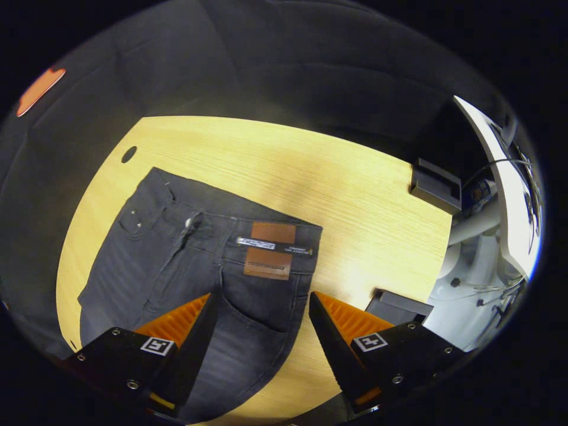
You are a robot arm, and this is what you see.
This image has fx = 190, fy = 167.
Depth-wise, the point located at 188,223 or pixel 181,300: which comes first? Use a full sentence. Out of the point located at 188,223 and pixel 181,300, closest to the camera is pixel 181,300.
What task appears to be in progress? Possibly handling or folding a garment.
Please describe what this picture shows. A two-fingered gripper with orange pads is positioned over a pair of dark jeans with brown labels, lying on a light wooden table surrounded by dark fabric.
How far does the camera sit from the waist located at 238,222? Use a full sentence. Along the camera's viewing axis, the waist located at 238,222 is 198 mm out.
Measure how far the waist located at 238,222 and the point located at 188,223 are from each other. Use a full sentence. Between the waist located at 238,222 and the point located at 188,223, the distance is 72 mm.
